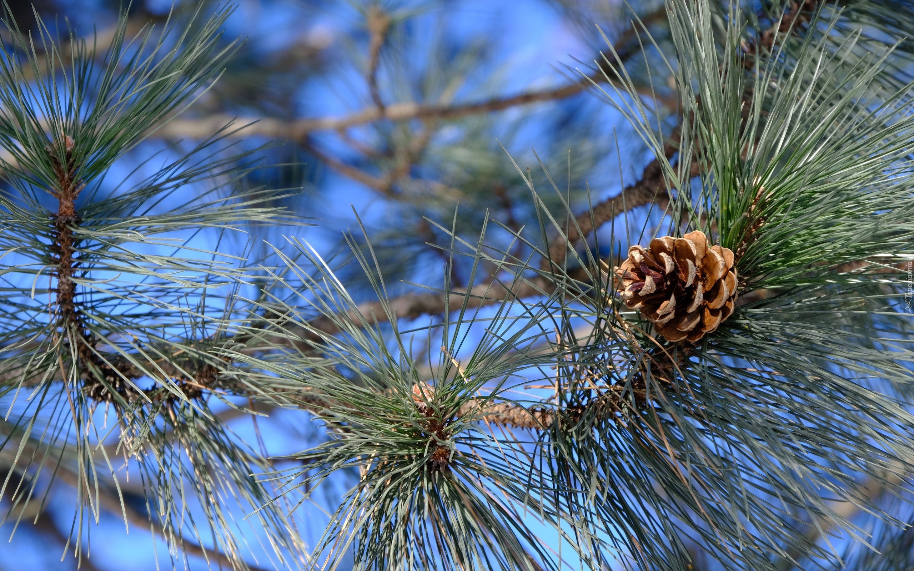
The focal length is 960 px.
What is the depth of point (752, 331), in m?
0.57
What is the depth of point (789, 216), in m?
0.57
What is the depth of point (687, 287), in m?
0.55
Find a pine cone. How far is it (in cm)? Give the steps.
Position in the image: (680, 285)
Opposite edges: (616, 269), (735, 298)
Span in the image = √((735 - 616)² + (298 - 269)²) = 122 px
Real span ≈ 7.0 cm
Distance from the camera = focal length × real span / span in the image = 960 × 7.0 / 122 = 55.1 cm
